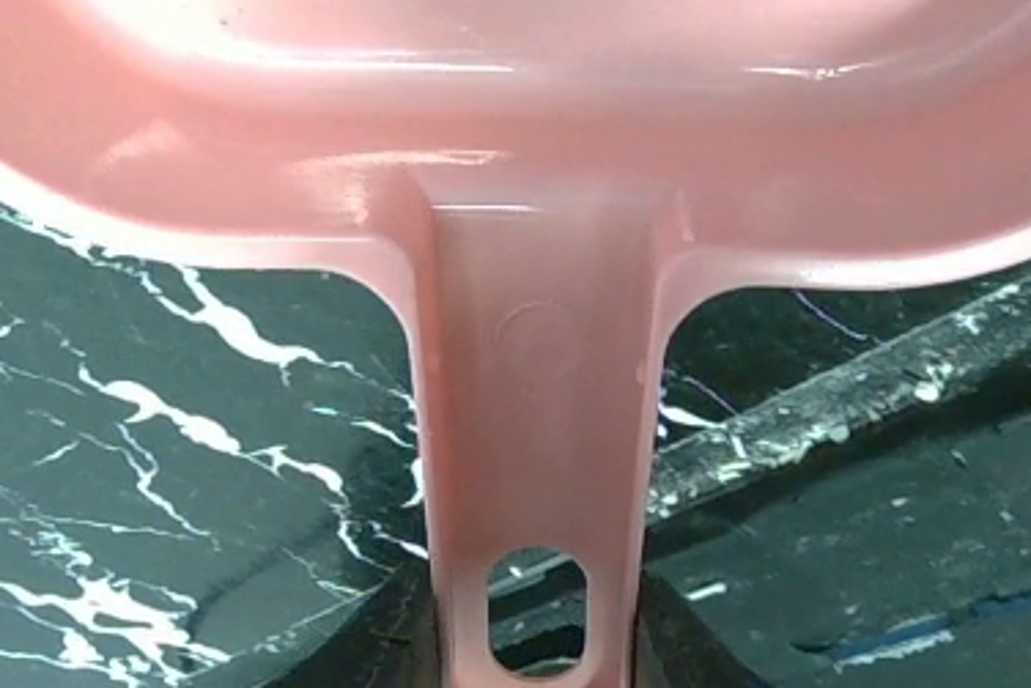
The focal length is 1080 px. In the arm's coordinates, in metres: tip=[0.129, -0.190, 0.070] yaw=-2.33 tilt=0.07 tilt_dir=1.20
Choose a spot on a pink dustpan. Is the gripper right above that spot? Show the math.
Pink dustpan: at (555, 72)
Spot straight below the gripper: (561, 298)
Error right in the image ≈ 0.000 m
Error up in the image ≈ 0.064 m
Image right, in the arm's axes = (cos(yaw), sin(yaw)) = (cos(-2.33), sin(-2.33)) = (-0.688, -0.725)
Image up, in the arm's axes = (-sin(yaw), cos(yaw)) = (0.725, -0.688)
Move = error right × image right + error up × image up = 0.000 × (-0.688, -0.725) + 0.064 × (0.725, -0.688) = (0.046, -0.044) m
Goal = tip + move = (0.129, -0.190) + (0.046, -0.044) = (0.175, -0.234) m
Length of the move = √(0.046² + (-0.044)²) = 0.064 m
Lined up (within 0.02 m)? 0.064 ≥ 0.02, so no
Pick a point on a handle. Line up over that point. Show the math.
Handle: at (536, 335)
Spot straight below the gripper: (561, 298)
Error right in the image ≈ 0.000 m
Error up in the image ≈ 0.048 m, ignoring height (the point only appears below the landing spot because of the viewpoint)
Image right, in the arm's axes = (cos(yaw), sin(yaw)) = (cos(-2.33), sin(-2.33)) = (-0.688, -0.725)
Image up, in the arm's axes = (-sin(yaw), cos(yaw)) = (0.725, -0.688)
Move = error right × image right + error up × image up = 0.000 × (-0.688, -0.725) + 0.048 × (0.725, -0.688) = (0.035, -0.033) m
Goal = tip + move = (0.129, -0.190) + (0.035, -0.033) = (0.164, -0.223) m
Length of the move = √(0.035² + (-0.033)²) = 0.048 m
Lined up before moving (within 0.02 m)? 0.048 ≥ 0.02, so no
